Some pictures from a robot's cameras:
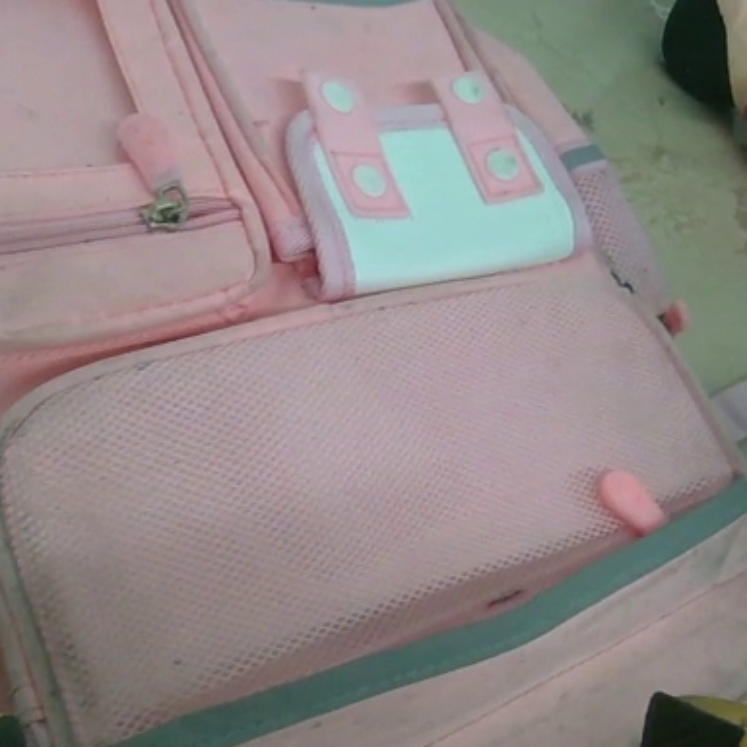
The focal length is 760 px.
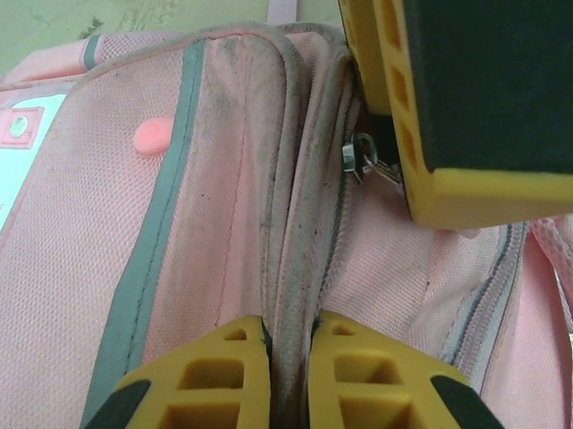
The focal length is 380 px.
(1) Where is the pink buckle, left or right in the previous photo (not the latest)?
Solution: right
